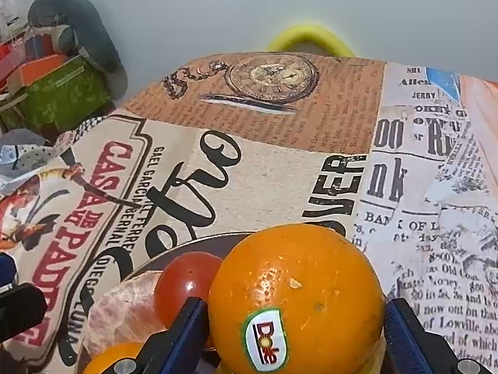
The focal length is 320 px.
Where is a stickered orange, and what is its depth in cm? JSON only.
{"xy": [296, 297], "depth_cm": 9.5}
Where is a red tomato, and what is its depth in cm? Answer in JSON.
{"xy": [188, 276], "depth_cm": 13.7}
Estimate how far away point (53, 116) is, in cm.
98.7
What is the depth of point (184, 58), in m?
1.15
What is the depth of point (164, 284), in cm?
14.0
